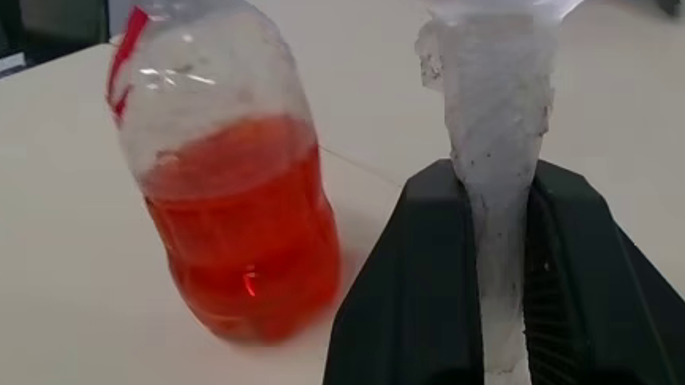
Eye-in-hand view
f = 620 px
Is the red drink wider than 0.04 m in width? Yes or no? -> Yes
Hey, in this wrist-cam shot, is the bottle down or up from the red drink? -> Up
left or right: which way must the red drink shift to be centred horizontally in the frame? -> Right
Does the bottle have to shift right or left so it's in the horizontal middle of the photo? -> Right
